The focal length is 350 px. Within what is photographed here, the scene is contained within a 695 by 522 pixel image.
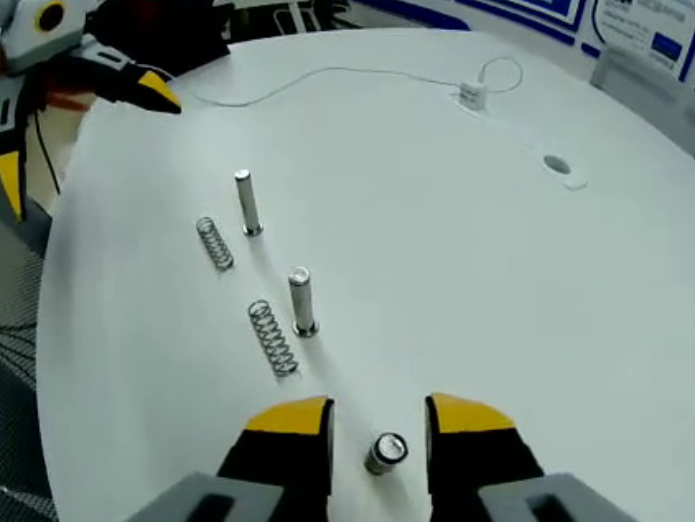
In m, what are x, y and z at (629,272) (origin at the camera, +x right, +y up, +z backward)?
(0.280, -0.018, -0.263)

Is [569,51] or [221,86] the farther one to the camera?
[569,51]

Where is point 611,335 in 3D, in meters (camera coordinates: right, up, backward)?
(0.212, -0.066, -0.219)

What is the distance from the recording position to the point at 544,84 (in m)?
0.615

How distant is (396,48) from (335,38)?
15.3 centimetres

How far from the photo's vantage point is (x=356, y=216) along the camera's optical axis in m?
0.297

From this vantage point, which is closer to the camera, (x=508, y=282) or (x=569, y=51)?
(x=508, y=282)

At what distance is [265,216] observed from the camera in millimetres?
294

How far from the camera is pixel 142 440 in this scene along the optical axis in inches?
6.54

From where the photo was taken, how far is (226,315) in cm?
23.0

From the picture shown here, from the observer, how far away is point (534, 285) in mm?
253

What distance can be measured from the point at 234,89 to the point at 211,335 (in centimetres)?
42.0

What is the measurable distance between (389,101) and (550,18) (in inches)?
82.30

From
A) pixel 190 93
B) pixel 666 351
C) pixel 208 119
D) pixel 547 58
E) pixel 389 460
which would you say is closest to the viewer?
pixel 389 460

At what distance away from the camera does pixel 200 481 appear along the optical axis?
0.060 meters

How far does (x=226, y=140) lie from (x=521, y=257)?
0.341 meters

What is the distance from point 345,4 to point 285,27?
62.57 inches

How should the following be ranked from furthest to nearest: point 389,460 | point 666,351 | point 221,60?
point 221,60 → point 666,351 → point 389,460

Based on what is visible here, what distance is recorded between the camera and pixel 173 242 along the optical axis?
271 millimetres

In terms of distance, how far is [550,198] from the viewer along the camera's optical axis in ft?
1.085

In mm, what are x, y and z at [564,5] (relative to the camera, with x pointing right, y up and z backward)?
(1309, 1571, -1394)

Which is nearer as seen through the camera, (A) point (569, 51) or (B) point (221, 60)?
(B) point (221, 60)

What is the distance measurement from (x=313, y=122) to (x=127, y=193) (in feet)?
0.782
